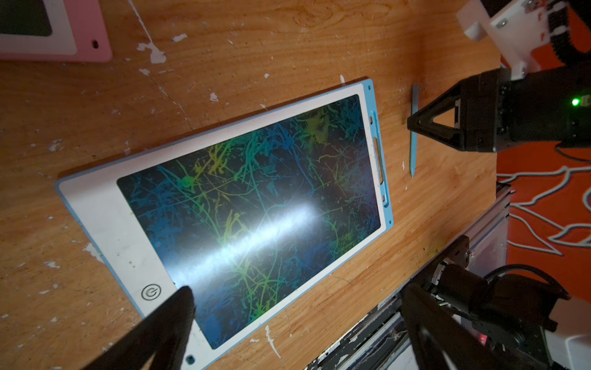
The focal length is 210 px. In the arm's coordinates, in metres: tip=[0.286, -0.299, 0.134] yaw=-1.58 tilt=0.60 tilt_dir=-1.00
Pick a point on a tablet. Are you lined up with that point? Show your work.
Tablet: pixel (237, 212)
Spot straight below the gripper: (236, 222)
Gap right in the image: about 0.001 m
Gap up in the image: about 0.009 m
Image right, in the arm's axes = (cos(yaw), sin(yaw)) = (cos(-1.58), sin(-1.58)) = (-0.009, -1.000)
Image up, in the arm's axes = (-sin(yaw), cos(yaw)) = (1.000, -0.009)
Move = gap right * image right + gap up * image up = 0.001 * (-0.009, -1.000) + 0.009 * (1.000, -0.009) = (0.009, -0.001) m
New position = tip + move = (0.286, -0.299) + (0.009, -0.001) = (0.295, -0.300) m
Length of the move = sqrt(0.009^2 + (-0.001)^2) = 0.009 m
Lined up (within 0.02 m)? 0.009 < 0.02, so yes
